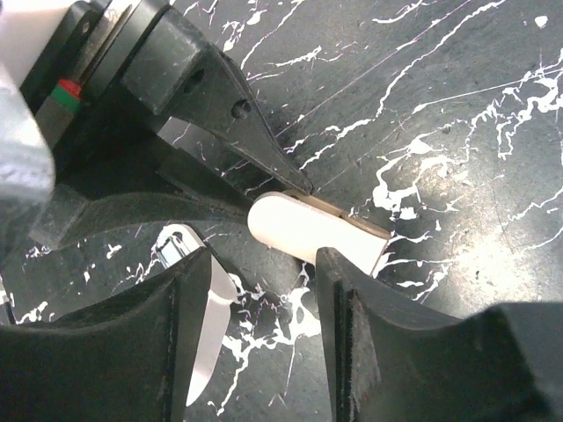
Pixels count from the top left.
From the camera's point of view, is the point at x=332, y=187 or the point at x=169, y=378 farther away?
The point at x=332, y=187
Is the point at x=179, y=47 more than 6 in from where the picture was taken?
No
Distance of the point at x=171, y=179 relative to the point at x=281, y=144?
3 in
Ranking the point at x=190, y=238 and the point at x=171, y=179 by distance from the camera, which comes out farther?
The point at x=190, y=238
